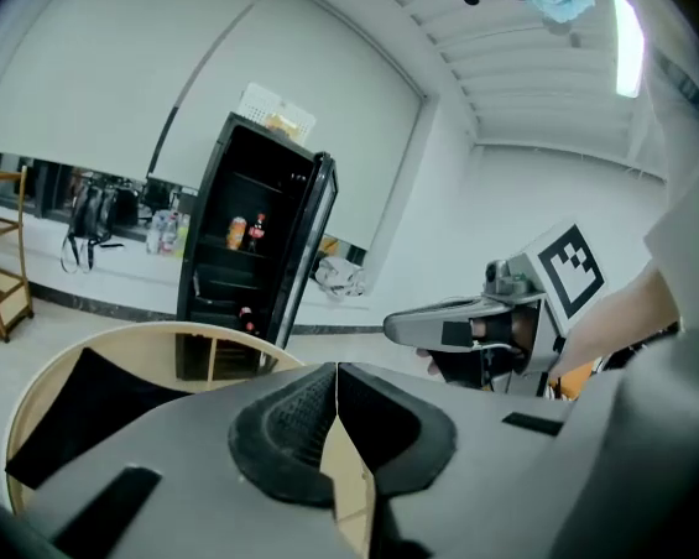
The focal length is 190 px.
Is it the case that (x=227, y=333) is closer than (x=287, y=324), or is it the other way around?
(x=227, y=333)

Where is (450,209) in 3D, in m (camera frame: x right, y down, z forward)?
(1.277, -0.860, 2.109)

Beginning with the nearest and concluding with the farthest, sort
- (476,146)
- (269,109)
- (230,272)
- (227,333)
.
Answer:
(227,333) → (269,109) → (230,272) → (476,146)

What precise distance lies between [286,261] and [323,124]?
3.664 feet

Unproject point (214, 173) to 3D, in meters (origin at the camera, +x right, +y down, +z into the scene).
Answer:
(-0.413, -0.325, 0.444)

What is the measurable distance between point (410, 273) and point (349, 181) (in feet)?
3.807

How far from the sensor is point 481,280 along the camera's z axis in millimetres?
1983

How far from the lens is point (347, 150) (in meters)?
1.273

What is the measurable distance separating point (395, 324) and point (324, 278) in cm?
134.9

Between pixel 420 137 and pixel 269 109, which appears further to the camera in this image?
pixel 420 137

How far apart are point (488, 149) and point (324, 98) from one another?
7.738 feet

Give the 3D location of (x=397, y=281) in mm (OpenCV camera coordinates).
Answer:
(500, 21, 1914)

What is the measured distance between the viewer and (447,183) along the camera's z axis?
188.5 centimetres

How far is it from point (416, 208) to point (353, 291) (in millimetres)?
1005

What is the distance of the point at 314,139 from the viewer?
1102 mm

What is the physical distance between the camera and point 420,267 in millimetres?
2087

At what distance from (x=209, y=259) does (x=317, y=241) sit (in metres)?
0.561

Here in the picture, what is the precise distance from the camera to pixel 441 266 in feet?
7.714

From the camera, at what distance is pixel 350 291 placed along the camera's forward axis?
1.552m

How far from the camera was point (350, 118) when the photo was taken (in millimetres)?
1174

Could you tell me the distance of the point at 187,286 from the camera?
0.505 meters

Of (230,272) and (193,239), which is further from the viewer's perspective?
(230,272)

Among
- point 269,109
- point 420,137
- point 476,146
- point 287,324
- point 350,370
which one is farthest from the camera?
point 476,146
